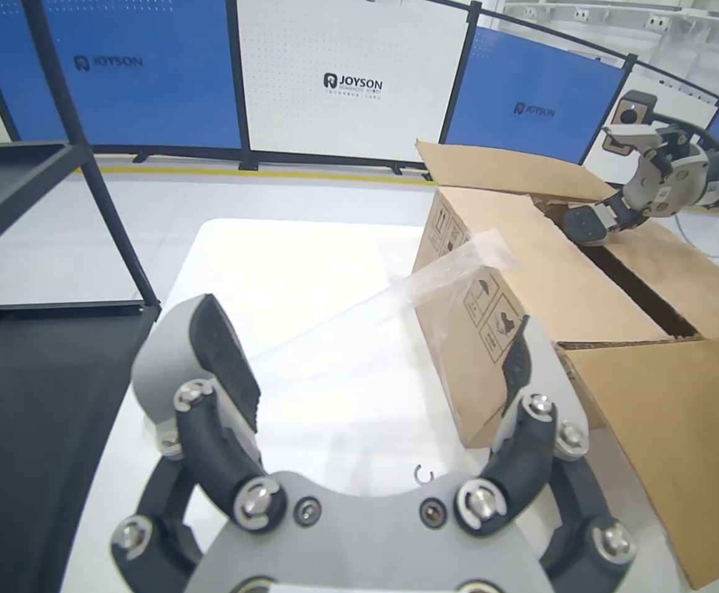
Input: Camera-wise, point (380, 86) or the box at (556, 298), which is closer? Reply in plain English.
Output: Of point (380, 86) and the box at (556, 298), the shallower in depth is the box at (556, 298).
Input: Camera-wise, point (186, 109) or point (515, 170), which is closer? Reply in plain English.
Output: Of point (186, 109) and point (515, 170), the shallower in depth is point (515, 170).
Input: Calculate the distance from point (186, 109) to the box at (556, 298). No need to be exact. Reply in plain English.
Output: Straight-line distance, point (186, 109) to the box at (556, 298): 2.6 m.
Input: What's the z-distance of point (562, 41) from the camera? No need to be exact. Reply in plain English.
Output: From the viewpoint of this photo, point (562, 41) is 2.2 m away.
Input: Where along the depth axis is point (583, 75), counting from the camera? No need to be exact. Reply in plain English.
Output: Relative to the camera, point (583, 75) sits at a depth of 2.3 m.
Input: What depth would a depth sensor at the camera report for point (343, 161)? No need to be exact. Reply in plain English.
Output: The distance from the camera to point (343, 161) is 2.5 m.
